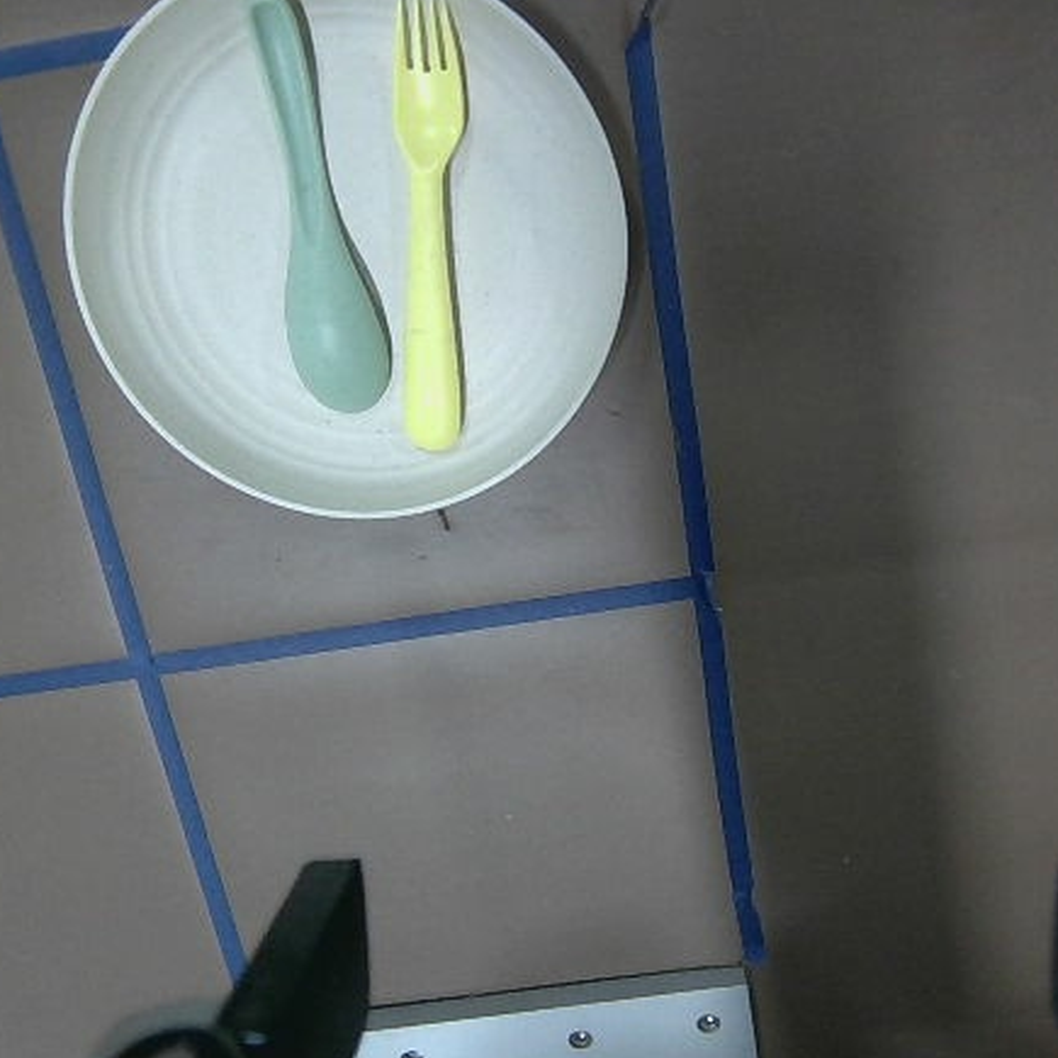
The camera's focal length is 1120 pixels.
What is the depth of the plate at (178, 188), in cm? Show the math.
Real size ≈ 20.0 cm
Edge pixels: (66, 231), (626, 231)
Apparent size = 626 − 66 = 560 px
Distance from the camera = focal length × real size ÷ apparent size = 1120 × 20.0 ÷ 560 = 40.0 cm
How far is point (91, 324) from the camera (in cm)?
40.6
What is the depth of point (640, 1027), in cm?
52.5
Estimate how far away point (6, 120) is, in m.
0.409
